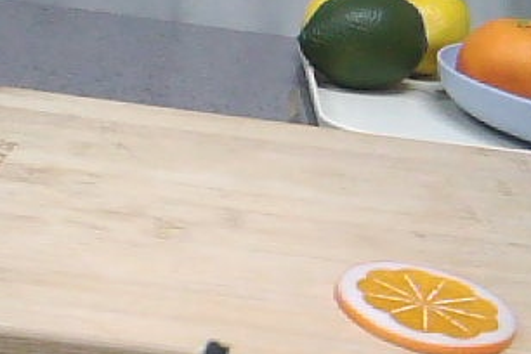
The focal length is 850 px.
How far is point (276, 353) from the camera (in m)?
0.255
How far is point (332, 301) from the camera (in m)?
0.288
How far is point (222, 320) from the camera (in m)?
0.268
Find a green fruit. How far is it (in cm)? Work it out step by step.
Location: (363, 39)
Endpoints: (328, 77), (405, 0)
Size in pixels = sqrt((405 - 328)^2 + (77 - 0)^2) = 109 px
True size: about 7.2 cm
Depth = focal length * true size / size in pixels = 850 * 7.2 / 109 = 56.1 cm
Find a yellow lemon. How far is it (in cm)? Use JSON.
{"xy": [445, 13], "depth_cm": 63.3}
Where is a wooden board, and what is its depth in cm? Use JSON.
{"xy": [82, 238], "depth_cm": 30.7}
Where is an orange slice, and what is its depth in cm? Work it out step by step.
Location: (429, 311)
Endpoints: (338, 281), (513, 339)
Size in pixels = sqrt((513 - 338)^2 + (339 - 281)^2) = 184 px
True size: about 5.8 cm
Depth = focal length * true size / size in pixels = 850 * 5.8 / 184 = 26.8 cm
